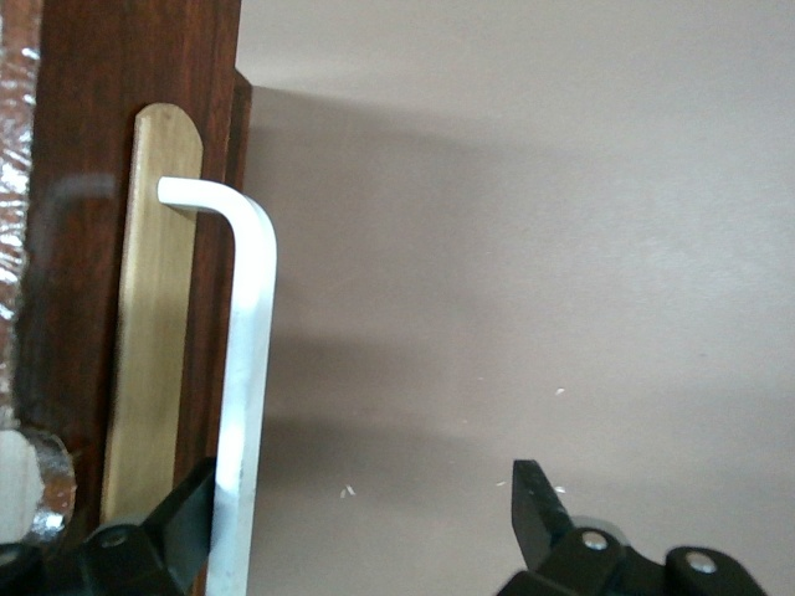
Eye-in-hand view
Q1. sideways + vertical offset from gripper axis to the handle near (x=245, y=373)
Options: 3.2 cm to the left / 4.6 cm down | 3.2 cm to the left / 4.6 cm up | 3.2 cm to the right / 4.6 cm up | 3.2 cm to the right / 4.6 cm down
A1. 3.2 cm to the left / 4.6 cm up

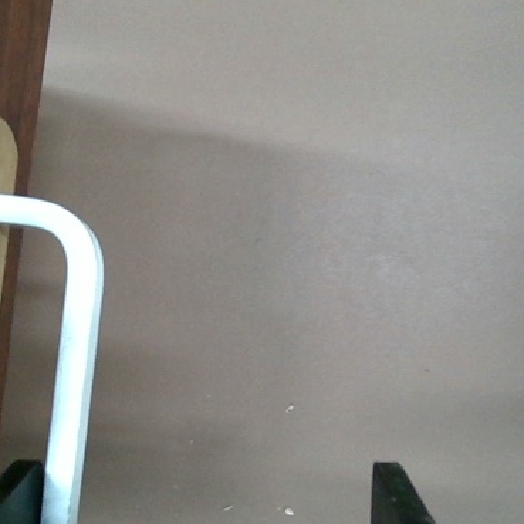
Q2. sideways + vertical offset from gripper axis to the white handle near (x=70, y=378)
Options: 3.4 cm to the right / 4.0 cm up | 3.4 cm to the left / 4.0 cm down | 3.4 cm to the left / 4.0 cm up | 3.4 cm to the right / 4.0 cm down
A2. 3.4 cm to the left / 4.0 cm up

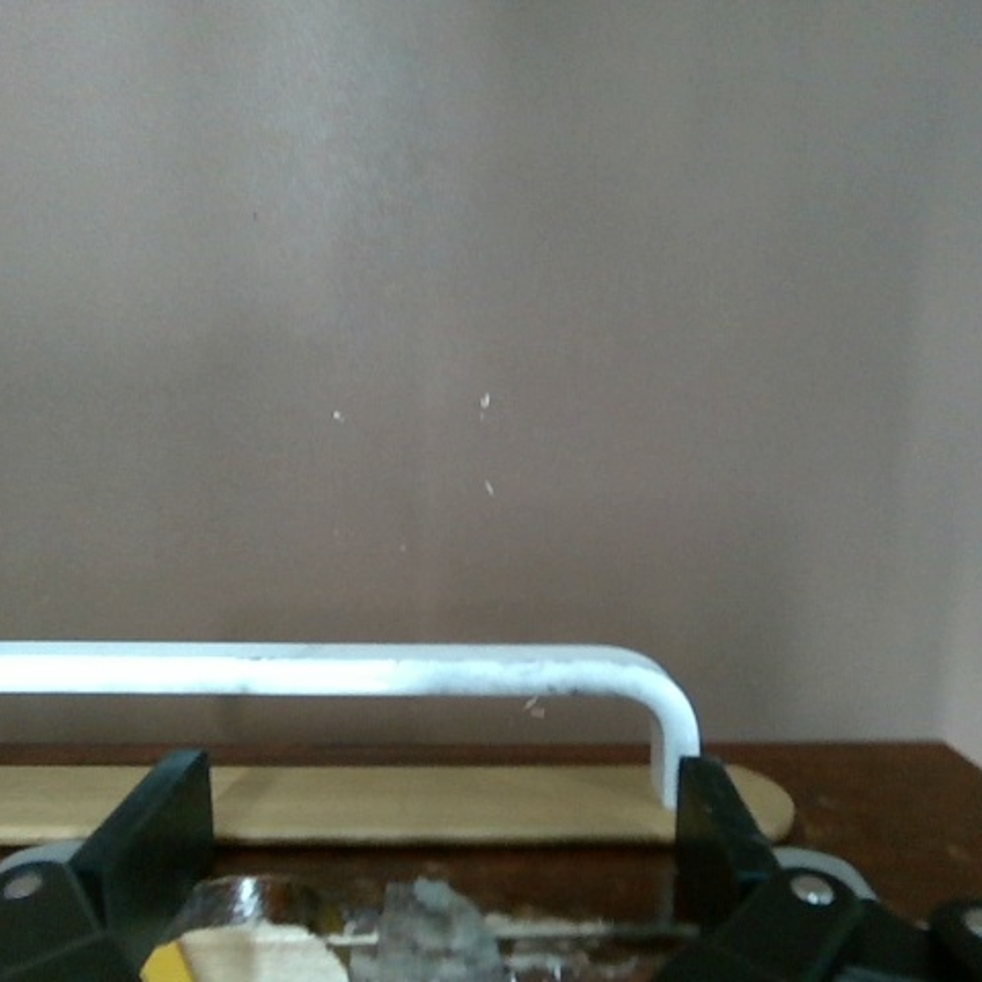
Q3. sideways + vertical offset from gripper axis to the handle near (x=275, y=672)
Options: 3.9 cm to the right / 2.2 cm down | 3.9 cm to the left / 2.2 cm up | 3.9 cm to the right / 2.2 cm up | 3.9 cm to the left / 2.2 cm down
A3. 3.9 cm to the left / 2.2 cm up

